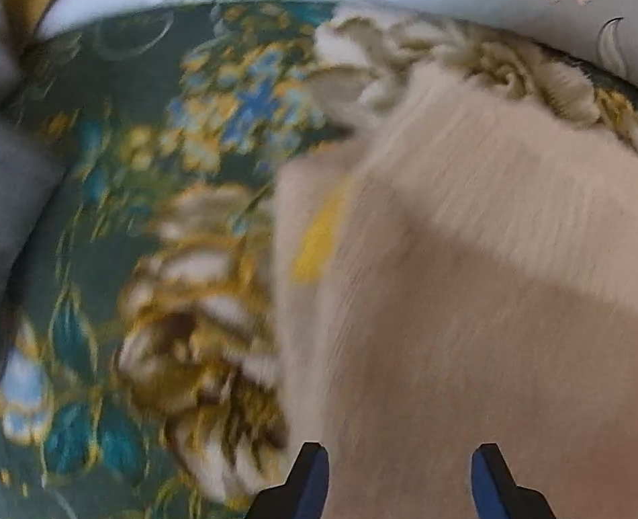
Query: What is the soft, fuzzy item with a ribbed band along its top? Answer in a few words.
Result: A knitted garment
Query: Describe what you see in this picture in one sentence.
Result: A fuzzy beige knitted garment lies on a dark green fabric with a floral pattern, with the two dark tips of your gripper visible at the bottom edge.
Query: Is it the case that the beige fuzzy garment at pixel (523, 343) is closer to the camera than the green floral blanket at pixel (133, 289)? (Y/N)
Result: Y
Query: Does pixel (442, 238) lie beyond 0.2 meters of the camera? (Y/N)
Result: N
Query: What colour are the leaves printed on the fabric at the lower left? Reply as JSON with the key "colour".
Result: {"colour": "teal"}
